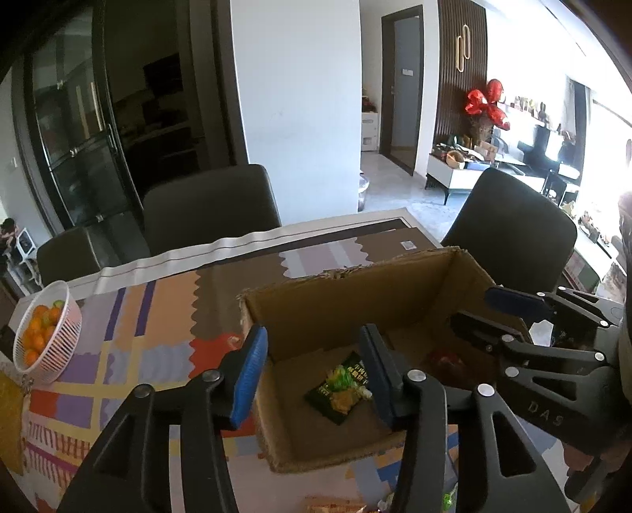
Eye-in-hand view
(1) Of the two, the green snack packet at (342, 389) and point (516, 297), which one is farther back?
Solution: the green snack packet at (342, 389)
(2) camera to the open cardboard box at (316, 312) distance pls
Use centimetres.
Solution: 23.6 cm
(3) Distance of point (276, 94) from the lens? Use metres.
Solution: 0.898 m
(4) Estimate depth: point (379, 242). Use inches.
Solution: 18.8 in
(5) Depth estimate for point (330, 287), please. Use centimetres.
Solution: 21.5 cm
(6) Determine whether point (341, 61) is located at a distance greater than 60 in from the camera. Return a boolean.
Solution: false
